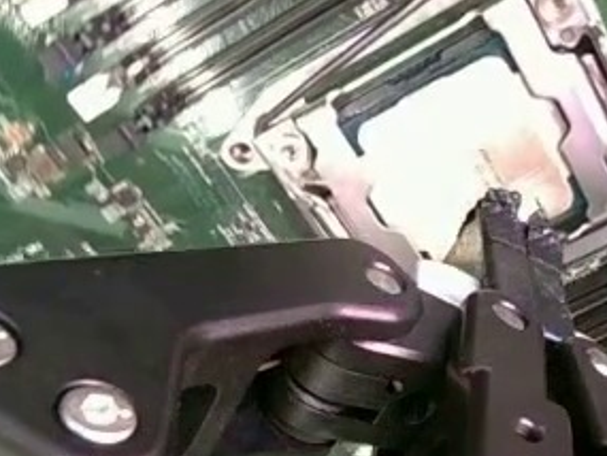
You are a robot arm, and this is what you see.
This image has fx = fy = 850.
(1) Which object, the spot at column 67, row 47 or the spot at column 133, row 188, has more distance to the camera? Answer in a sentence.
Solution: I think the spot at column 133, row 188.
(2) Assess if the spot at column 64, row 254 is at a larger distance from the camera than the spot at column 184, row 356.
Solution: Yes
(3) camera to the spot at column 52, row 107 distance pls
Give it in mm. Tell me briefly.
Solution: Somewhere near 217 millimetres.
